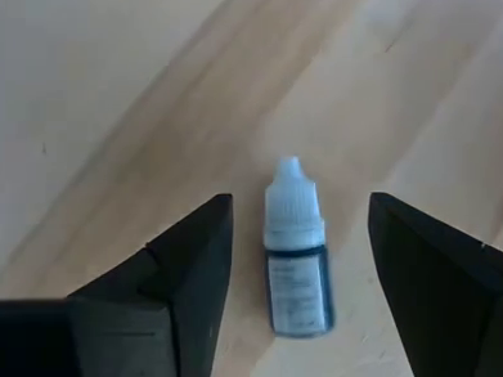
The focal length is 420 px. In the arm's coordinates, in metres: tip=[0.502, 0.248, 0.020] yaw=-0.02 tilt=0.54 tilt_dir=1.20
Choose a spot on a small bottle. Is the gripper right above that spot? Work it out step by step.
Small bottle: at (296, 261)
Spot straight below the gripper: (307, 215)
Gap right in the image ≈ -0.004 m
Gap up in the image ≈ -0.012 m
Image right, in the arm's axes = (cos(yaw), sin(yaw)) = (cos(-0.02), sin(-0.02)) = (1.000, -0.020)
Image up, in the arm's axes = (-sin(yaw), cos(yaw)) = (0.020, 1.000)
Move = gap right × image right + gap up × image up = -0.004 × (1.000, -0.020) + (-0.012) × (0.020, 1.000) = (-0.004, -0.012) m
New position = tip + move = (0.502, 0.248) + (-0.004, -0.012) = (0.498, 0.236) m
Distance to move = √((-0.004)² + (-0.012)²) = 0.013 m
Lined up (within 0.02 m)? 0.013 < 0.02, so yes
